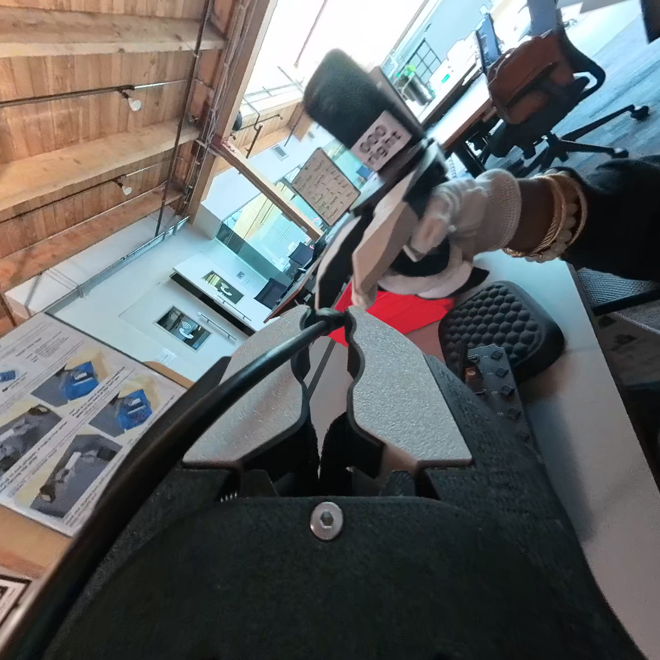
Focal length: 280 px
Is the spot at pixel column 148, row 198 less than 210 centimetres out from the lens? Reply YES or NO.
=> NO
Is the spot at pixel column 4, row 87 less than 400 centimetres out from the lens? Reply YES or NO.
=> YES
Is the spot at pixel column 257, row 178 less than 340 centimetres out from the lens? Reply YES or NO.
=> NO
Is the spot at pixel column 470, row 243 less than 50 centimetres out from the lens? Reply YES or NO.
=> YES
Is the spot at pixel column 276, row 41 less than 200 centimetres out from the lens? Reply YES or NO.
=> NO
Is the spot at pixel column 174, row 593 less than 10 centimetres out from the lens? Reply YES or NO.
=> YES
